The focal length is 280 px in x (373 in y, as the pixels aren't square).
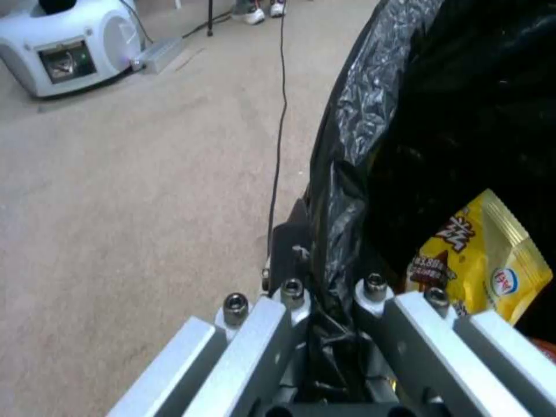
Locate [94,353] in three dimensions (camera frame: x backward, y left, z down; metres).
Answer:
(-0.441, 0.290, 0.168)

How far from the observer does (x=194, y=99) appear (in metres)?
0.98

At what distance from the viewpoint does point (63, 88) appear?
3.508ft

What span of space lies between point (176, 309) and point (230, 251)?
124mm

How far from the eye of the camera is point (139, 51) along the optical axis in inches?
47.59

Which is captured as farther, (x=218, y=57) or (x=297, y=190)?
(x=218, y=57)

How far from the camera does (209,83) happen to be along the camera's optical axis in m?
1.05

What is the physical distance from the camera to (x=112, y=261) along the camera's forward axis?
0.56m

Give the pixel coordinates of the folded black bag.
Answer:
[359,173]

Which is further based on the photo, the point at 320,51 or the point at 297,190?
the point at 320,51

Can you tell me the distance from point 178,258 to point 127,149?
42.4 cm

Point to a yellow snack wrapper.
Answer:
(493, 267)

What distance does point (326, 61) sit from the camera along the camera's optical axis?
1071 mm

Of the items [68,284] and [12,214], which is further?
[12,214]

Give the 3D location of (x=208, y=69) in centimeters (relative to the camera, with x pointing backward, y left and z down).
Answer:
(-112.6, 27.6, -42.5)

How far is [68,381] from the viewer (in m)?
0.42

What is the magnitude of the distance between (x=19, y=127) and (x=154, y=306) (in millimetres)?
922

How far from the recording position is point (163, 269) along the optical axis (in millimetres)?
529

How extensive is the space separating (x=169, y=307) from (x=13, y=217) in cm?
51.4
